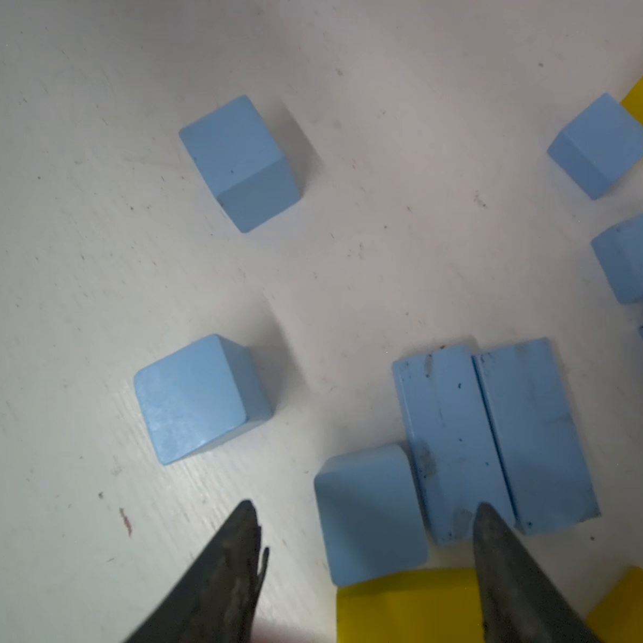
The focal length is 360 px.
Q: how much do we shift the wrist sideways to center the fingers on the blue brick at pixel (235, 152)
Measure in cm.
A: Left by 5cm.
Q: Please report the distance between the lens and the small blue cube at pixel (371, 518). Measure in cm.
A: Roughly 11cm.
Q: Tell me how far into the scene the blue brick at pixel (235, 152) sits, measured from the camera. Measure in cm.
A: Roughly 13cm.
Q: To get the blue brick at pixel (235, 152) straight ahead of the gripper, up or down in its camera view?
A: Up.
